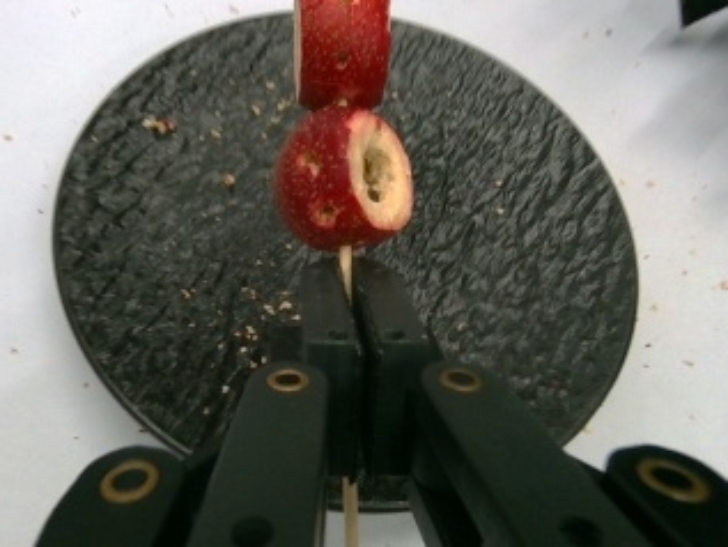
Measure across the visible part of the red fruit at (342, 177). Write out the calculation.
Real span ≈ 2.4 cm
Endpoints: (335, 106), (349, 245)
Apparent span = √((349 - 335)² + (245 - 106)²) = 140 px
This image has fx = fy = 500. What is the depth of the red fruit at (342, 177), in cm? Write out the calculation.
Distance = focal length · real span / apparent span = 500 · 2.4 / 140 = 8.6 cm
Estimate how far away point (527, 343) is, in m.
0.17
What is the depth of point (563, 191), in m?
0.20
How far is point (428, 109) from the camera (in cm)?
22.1
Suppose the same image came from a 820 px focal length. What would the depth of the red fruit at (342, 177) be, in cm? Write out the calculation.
Distance = focal length · real span / apparent span = 820 · 2.4 / 140 = 14.1 cm
